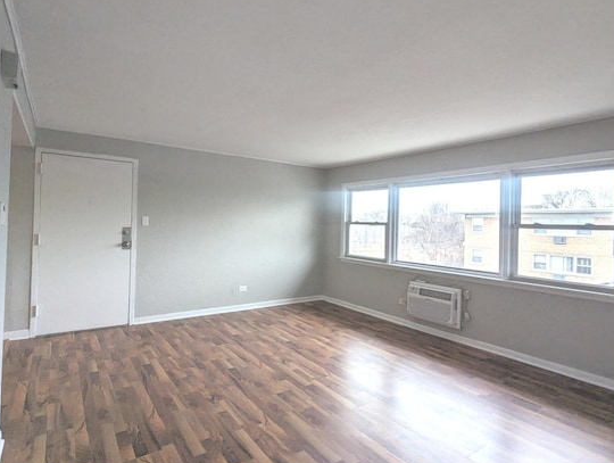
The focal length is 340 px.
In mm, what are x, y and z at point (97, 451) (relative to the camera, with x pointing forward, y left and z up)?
(1942, 1203, -1252)

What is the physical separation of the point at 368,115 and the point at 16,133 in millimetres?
3139

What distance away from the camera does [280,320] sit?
468 cm

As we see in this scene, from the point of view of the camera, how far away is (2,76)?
1.51 meters

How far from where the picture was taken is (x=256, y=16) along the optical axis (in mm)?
1640

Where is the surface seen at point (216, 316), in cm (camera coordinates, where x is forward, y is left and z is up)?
(473, 126, -118)

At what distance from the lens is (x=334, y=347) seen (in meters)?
3.72

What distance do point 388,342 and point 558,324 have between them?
1612 mm

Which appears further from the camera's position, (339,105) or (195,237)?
(195,237)

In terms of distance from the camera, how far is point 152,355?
3.32 meters

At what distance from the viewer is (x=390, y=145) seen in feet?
13.6

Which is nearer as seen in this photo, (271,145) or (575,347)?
(575,347)

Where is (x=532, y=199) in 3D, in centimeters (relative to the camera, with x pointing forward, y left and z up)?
(352, -227, 33)

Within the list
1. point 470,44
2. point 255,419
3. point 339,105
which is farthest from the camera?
point 339,105

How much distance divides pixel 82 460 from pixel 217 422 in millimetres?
757

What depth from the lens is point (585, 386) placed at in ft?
9.88

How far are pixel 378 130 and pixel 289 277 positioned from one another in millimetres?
2959

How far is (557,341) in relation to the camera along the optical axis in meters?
3.28

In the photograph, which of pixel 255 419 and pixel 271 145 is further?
pixel 271 145

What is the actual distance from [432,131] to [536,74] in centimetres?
133

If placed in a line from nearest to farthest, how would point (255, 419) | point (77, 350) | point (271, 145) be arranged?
1. point (255, 419)
2. point (77, 350)
3. point (271, 145)

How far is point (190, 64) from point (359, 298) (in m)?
4.13

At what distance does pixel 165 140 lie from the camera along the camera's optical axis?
13.7 ft
